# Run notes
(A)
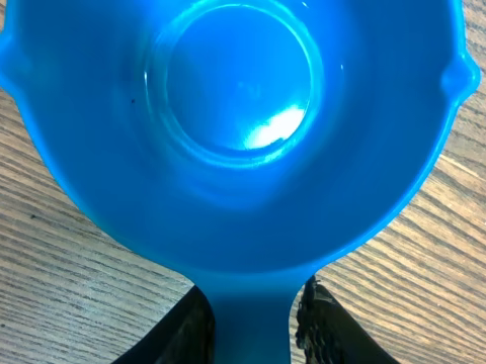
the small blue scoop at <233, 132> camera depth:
0.111 metres
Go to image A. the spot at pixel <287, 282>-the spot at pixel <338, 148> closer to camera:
The spot at pixel <287, 282>
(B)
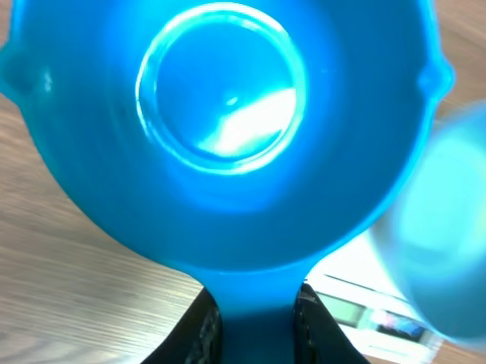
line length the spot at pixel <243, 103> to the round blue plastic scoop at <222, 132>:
0.012 metres
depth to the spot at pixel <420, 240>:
0.284 metres
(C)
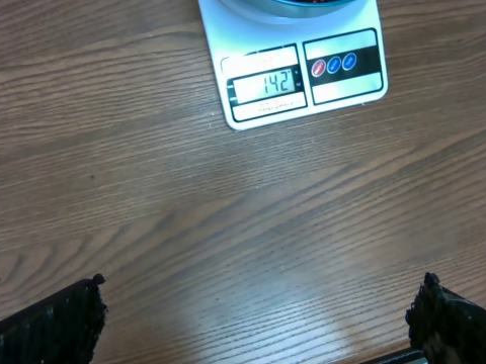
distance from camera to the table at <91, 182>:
0.310 metres
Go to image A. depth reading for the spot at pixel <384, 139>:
0.084 metres
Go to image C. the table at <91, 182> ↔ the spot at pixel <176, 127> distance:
0.093 metres
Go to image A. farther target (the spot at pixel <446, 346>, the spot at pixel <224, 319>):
The spot at pixel <446, 346>
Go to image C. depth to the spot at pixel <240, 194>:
0.316 metres
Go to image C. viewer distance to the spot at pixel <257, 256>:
0.322 metres
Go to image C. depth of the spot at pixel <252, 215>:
0.318 metres
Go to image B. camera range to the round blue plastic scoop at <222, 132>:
0.111 metres
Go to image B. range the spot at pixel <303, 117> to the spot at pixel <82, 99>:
0.065 metres
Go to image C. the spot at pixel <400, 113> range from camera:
0.314 metres
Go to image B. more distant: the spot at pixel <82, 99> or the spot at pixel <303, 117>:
The spot at pixel <303, 117>
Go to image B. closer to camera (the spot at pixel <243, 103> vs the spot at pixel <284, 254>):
The spot at pixel <284, 254>
